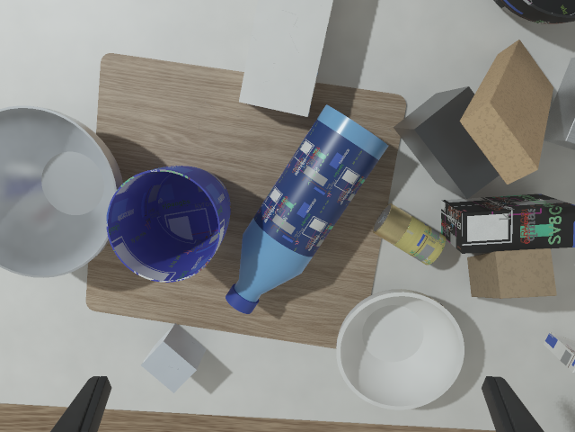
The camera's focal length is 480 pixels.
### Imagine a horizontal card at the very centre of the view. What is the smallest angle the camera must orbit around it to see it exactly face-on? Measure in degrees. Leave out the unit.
12

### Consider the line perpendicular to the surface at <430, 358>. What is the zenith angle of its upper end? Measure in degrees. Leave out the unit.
45

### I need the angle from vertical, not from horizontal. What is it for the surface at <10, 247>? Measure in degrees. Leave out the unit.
19

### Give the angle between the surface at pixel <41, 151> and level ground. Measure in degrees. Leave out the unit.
42

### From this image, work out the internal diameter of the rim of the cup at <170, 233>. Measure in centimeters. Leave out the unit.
9

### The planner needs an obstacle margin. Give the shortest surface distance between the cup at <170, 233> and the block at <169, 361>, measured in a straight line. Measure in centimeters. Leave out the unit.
9

